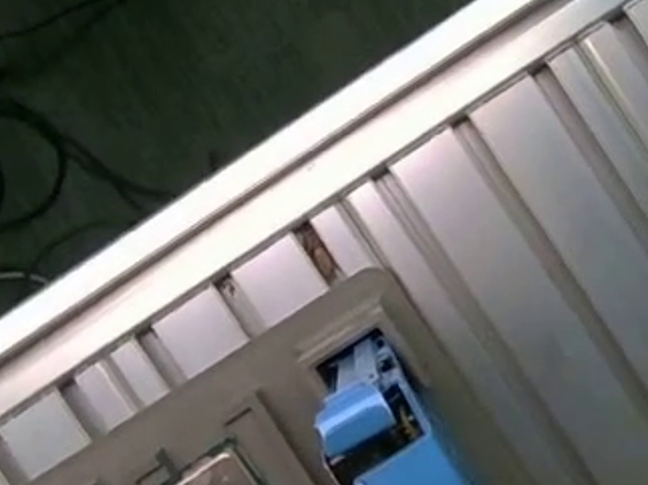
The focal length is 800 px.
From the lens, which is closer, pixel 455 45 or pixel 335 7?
pixel 455 45

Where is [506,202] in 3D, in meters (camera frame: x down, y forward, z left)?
(-0.017, 0.333, -0.077)

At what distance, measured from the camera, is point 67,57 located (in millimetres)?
1191

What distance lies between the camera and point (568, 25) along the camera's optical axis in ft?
1.076

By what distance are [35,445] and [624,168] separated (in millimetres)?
274

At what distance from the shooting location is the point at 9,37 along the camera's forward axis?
1196 mm

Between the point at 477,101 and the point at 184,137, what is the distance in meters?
0.894

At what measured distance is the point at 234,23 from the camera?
3.863 ft

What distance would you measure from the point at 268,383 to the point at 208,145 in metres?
0.886

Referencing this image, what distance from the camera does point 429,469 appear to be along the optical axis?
6.86 inches

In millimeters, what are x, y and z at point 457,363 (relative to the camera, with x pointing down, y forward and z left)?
(51, 332, -56)

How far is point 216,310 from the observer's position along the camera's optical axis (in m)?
0.337

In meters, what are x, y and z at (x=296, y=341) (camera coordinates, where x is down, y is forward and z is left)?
(0.040, 0.328, 0.011)

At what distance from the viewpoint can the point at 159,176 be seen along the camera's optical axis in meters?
1.182

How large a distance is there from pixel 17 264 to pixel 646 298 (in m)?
1.050

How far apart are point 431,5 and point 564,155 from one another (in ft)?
2.923

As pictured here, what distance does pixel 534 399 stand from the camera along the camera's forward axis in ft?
1.088

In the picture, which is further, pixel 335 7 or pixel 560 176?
pixel 335 7

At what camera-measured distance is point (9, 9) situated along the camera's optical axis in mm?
1195

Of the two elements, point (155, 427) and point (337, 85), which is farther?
point (337, 85)
